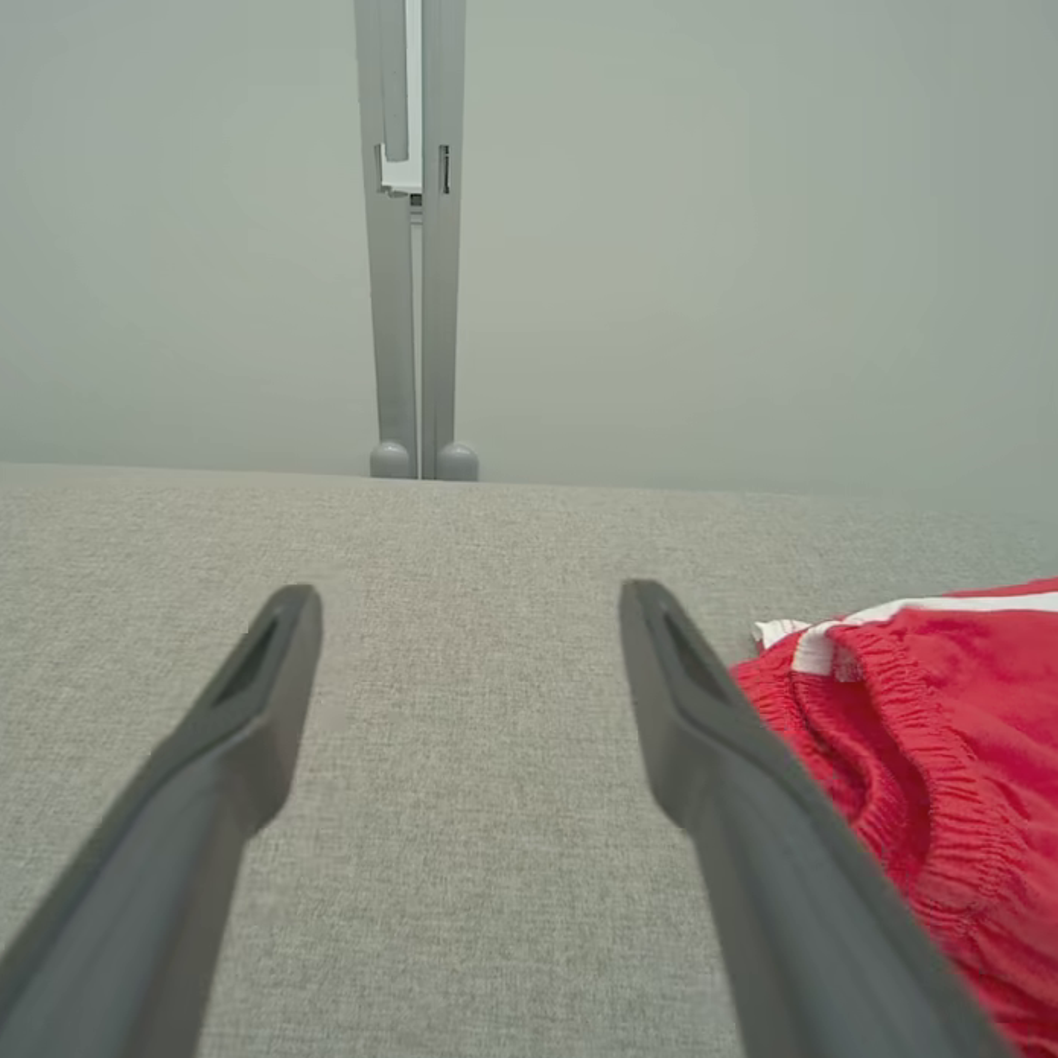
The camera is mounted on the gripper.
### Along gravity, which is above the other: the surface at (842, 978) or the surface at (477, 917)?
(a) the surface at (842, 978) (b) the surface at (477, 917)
a

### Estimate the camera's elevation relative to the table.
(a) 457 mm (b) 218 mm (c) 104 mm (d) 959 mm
b

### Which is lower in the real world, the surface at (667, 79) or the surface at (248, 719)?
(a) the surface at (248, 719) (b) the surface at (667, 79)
a

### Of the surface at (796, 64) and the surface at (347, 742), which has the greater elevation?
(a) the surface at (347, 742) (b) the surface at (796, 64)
b

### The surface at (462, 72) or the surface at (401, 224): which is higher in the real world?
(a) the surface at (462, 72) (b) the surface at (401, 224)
a

